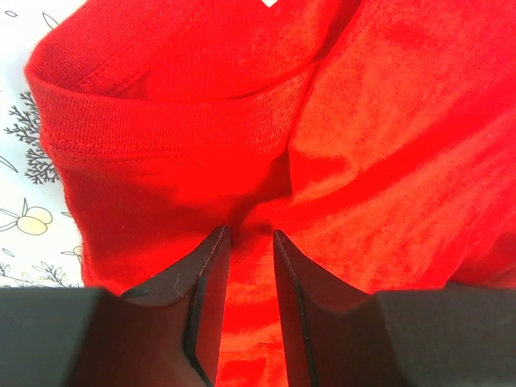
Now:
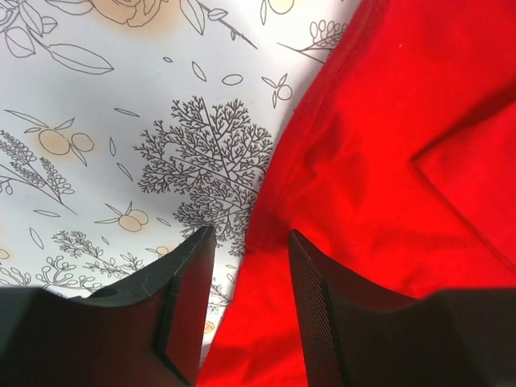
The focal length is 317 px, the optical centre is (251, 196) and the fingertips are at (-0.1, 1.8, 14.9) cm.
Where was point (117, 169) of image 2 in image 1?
out of view
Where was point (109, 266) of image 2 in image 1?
[23, 283]
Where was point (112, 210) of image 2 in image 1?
[5, 213]
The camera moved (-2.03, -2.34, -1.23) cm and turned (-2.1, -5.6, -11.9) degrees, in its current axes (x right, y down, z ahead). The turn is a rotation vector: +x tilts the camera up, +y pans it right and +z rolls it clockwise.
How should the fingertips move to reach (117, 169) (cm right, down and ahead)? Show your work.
Match in image 1: out of view, so can't triangulate
Estimated depth ≈ 13.3 cm
Right of the camera = (x − centre x) × depth / focal length = (117 − 251) × 13.3 / 317 = -5.6 cm
Down from the camera = (y − centre y) × depth / focal length = (169 − 196) × 13.3 / 317 = -1.1 cm
Offset = (right, down, depth) − fingertips = (-5.6, -1.1, 13.3) − (-0.1, 1.8, 14.9) = (-5.5, -2.9, -1.6) cm
If I closed now, would that point be between the fingertips? no
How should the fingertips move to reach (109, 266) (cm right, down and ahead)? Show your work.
Match in image 1: (23, 283)
Lens distortion: small
With the camera's turn undone = (23, 283) rotated by (2.1, 5.6, 11.9) degrees = (58, 223)
Shift in x = 58 − 109 = -51 px
Pixels from centre = 58 − 251 = -193 px
Depth = (focal length × move right − pixels from centre × move ahead) / shift = (317 × (-2.03) − (-193) × (-1.23)) / (-51) = (-643.51 − 237.39) / (-51) = -880.9 / (-51) = 17.3 cm
Right of the camera = (x − centre x) × depth / focal length = (109 − 251) × 17.3 / 317 = -7.7 cm
Down from the camera = (y − centre y) × depth / focal length = (266 − 196) × 17.3 / 317 = 3.8 cm
Offset = (right, down, depth) − fingertips = (-7.7, 3.8, 17.3) − (-0.1, 1.8, 14.9) = (-7.6, 2.0, 2.4) cm
If I closed now, would that point be between the fingertips? no
